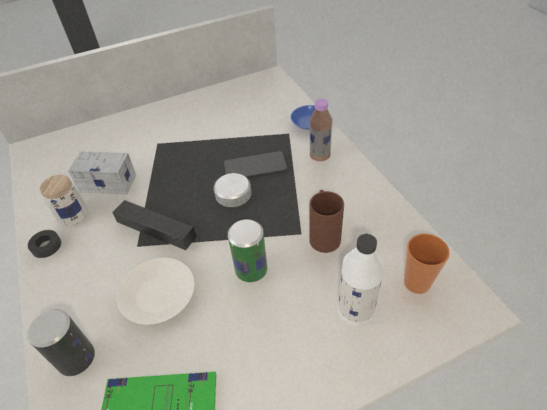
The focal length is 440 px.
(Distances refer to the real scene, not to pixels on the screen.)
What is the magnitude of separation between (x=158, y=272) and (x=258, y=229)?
0.788 feet

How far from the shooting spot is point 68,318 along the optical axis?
0.71 m

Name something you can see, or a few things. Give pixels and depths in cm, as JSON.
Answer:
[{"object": "cup", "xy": [427, 254], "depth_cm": 83.1}, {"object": "jar", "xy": [63, 199], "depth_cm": 94.6}, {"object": "plate", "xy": [155, 290], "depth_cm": 87.2}]

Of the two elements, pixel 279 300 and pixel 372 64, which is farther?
pixel 372 64

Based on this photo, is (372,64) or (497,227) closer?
(497,227)

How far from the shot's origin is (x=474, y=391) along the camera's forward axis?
1.32 metres

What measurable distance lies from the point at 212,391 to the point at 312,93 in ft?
6.38

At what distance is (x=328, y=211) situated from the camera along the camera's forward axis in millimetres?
917

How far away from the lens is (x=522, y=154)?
6.556 feet

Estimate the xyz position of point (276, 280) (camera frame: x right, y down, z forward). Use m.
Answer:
(0.006, 0.150, 0.878)

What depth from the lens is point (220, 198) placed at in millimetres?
1001

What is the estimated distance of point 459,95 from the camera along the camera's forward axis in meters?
2.33

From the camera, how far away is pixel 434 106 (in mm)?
2277

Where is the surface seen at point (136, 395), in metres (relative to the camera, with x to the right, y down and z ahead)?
(-0.226, 0.314, 0.731)

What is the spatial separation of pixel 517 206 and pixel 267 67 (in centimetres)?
115.5

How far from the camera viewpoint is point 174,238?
92.4 cm

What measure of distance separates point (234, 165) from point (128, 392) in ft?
1.86

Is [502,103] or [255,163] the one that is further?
[502,103]
